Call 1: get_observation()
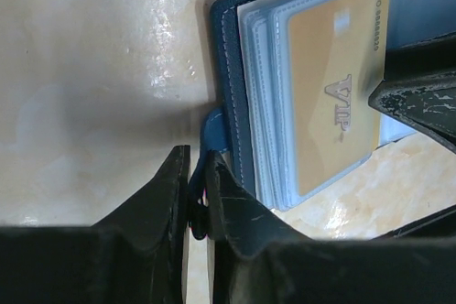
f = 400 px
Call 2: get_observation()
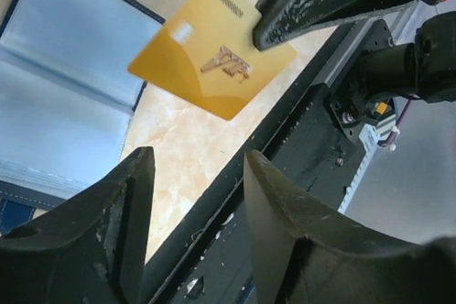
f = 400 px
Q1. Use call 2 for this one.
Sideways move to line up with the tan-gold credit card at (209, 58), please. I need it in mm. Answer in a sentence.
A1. The sideways correction needed to align the end effector with the tan-gold credit card at (209, 58) is 6 millimeters to the right.

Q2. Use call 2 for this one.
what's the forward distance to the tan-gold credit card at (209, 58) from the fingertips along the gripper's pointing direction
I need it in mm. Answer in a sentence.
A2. Counting only the direction the gripper points, the tan-gold credit card at (209, 58) is ahead of the jaw tips by 51 millimeters.

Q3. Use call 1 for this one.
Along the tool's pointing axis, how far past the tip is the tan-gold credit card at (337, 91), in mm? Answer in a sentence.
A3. Ignoring sideways offset, the tan-gold credit card at (337, 91) is ahead of the fingertips along the tool axis by 31 millimeters.

